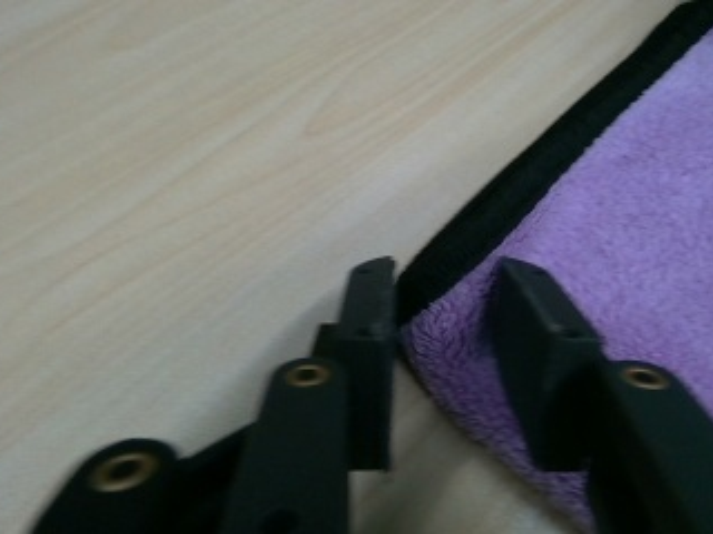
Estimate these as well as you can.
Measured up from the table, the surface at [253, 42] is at 0 mm.
